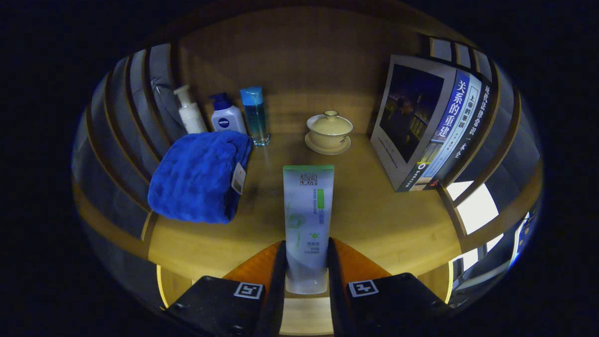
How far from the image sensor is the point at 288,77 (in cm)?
27.6

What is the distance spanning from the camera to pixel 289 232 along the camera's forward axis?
0.375ft

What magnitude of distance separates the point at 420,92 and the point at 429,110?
0.037 metres

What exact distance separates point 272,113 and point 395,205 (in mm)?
322

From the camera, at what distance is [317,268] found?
105mm

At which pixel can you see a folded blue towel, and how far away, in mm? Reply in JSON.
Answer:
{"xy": [198, 177], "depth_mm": 209}

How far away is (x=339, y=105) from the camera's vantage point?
327 millimetres

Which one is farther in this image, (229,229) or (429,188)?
(429,188)

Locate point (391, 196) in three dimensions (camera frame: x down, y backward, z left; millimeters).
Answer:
(52, -242, -156)

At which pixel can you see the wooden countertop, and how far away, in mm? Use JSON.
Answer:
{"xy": [382, 217], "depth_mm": 213}

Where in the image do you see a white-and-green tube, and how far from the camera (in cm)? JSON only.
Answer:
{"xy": [307, 226], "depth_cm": 11.3}

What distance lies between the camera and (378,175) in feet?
0.913

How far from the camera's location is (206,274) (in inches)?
5.86

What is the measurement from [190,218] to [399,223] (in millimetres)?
313

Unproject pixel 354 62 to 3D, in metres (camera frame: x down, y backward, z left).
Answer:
(-0.246, -0.243, -0.105)

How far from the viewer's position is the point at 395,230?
19.3cm

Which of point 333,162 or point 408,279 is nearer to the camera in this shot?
point 408,279

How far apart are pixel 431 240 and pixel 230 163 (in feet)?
1.143

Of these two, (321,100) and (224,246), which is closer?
(224,246)

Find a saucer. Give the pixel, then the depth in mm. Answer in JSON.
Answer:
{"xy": [328, 151], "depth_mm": 306}

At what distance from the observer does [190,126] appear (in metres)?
0.289
